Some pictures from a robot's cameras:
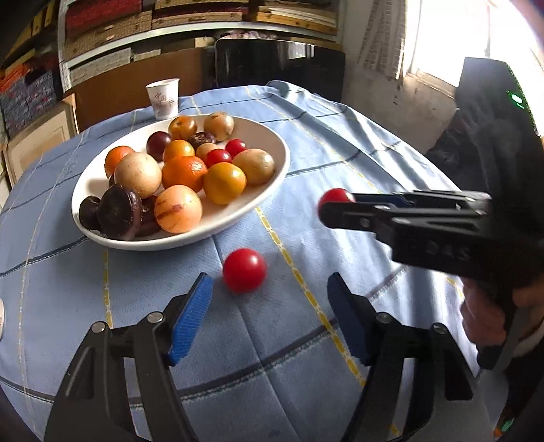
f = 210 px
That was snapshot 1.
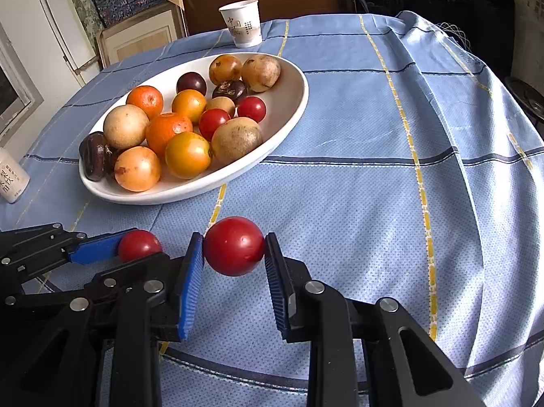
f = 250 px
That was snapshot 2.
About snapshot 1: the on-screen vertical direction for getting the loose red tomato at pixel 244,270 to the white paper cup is up
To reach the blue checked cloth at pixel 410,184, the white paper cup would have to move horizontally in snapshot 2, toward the right.
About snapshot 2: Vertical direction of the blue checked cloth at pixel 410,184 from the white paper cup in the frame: down
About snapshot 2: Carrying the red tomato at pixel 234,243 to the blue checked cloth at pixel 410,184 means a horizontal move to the right in the frame.
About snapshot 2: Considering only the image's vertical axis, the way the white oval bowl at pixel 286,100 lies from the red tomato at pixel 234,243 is up.
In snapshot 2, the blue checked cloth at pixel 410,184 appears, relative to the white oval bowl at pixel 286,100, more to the right.
